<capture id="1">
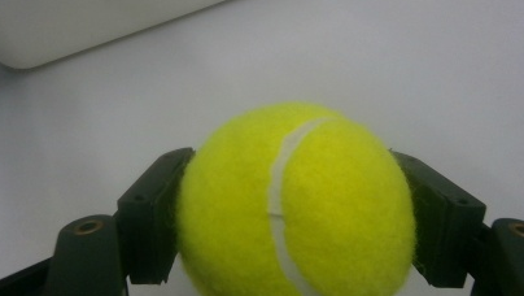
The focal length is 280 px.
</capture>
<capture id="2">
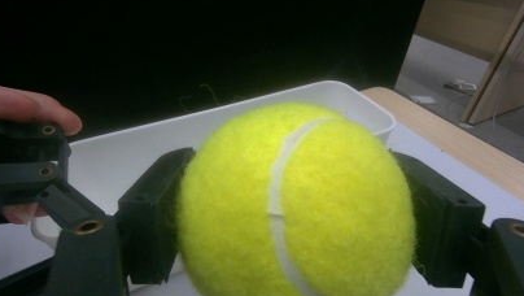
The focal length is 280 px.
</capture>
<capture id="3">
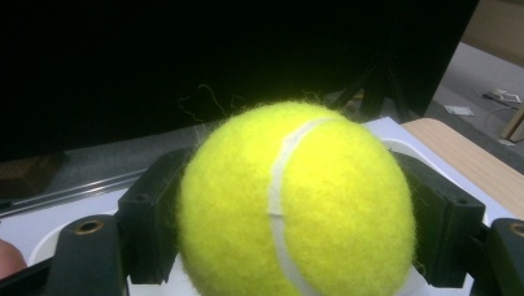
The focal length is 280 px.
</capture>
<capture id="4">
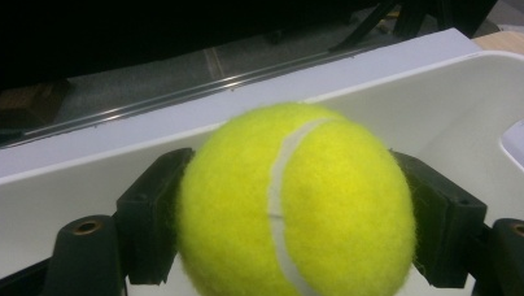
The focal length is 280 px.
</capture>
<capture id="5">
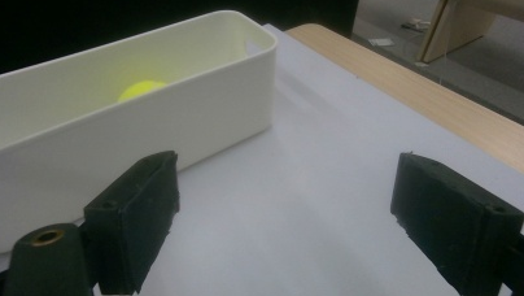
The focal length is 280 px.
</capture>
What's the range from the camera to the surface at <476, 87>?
~141.8 cm.

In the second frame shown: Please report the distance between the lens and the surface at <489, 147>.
~40.1 cm.

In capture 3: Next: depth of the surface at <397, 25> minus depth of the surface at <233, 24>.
~24.8 cm.

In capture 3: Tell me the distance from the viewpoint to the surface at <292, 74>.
~118.7 cm.

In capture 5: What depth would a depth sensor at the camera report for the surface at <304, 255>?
~21.2 cm.

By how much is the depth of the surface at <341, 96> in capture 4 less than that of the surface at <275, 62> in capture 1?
8.2 cm.

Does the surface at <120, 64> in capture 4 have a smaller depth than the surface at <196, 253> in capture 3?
No.

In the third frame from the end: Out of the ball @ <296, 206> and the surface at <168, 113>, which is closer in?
The ball @ <296, 206>.

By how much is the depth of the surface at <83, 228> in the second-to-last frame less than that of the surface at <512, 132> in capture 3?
132.3 cm.

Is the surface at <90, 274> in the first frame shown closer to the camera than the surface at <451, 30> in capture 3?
Yes.

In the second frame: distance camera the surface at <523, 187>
~34.1 cm.

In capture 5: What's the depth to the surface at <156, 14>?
~100.0 cm.

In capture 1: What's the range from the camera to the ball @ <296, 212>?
~6.1 cm.

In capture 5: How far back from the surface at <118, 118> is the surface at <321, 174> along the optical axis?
~6.9 cm.

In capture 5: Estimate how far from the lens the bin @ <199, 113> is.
~22.8 cm.

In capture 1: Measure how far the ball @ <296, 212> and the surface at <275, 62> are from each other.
~16.6 cm.

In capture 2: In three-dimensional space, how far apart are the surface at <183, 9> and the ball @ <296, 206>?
~102.4 cm.

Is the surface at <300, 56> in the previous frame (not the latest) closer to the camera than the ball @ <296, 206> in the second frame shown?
No.

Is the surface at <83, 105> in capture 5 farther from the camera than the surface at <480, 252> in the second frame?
Yes.

